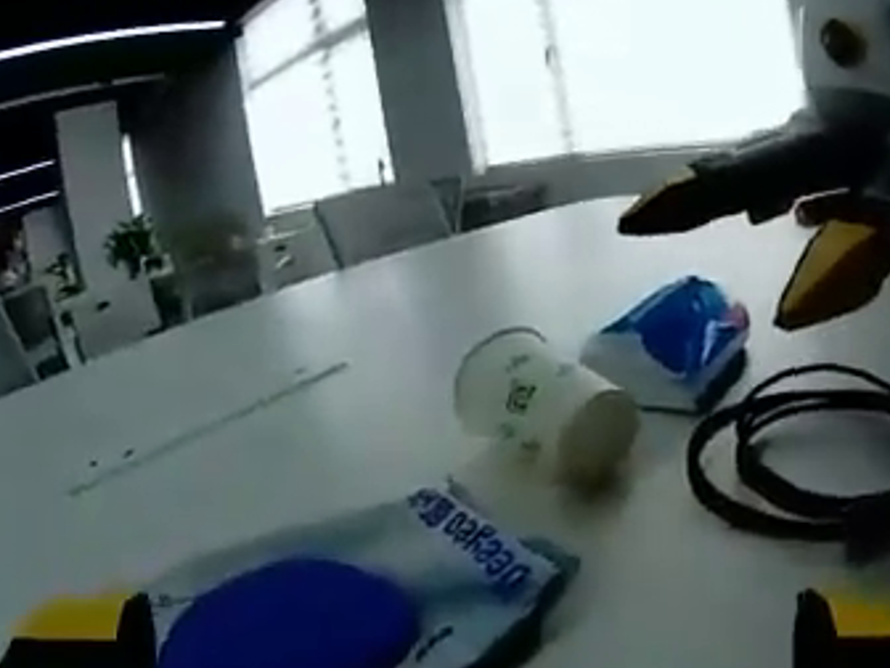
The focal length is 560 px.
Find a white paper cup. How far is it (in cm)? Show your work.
Location: (525, 396)
Endpoints: (462, 361), (628, 444)
Size in the image = sqrt((628 - 462)^2 + (444 - 361)^2) = 186 px
Actual size ≈ 10.2 cm
Distance from the camera = focal length * actual size / size in the image = 560 * 10.2 / 186 = 30.7 cm
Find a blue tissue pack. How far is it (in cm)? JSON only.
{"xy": [671, 348], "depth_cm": 35.4}
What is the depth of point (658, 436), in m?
0.321
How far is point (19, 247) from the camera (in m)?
4.155
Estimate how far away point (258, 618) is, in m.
0.192
